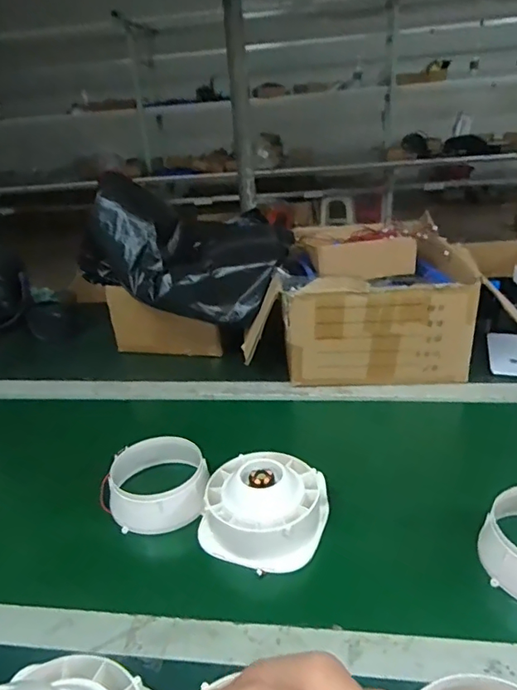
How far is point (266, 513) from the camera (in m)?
0.55
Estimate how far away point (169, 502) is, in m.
0.61
